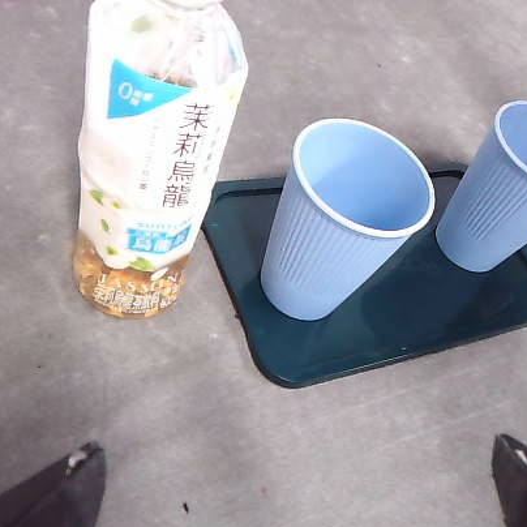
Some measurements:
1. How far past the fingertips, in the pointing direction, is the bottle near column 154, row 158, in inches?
5.8 in.
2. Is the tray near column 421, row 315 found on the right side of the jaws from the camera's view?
Yes.
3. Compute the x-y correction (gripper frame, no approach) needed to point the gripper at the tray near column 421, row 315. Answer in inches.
Right by 3.4 in, down by 3.0 in.
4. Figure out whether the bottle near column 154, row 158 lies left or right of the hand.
Left.
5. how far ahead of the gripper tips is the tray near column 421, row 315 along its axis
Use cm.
29.0 cm.
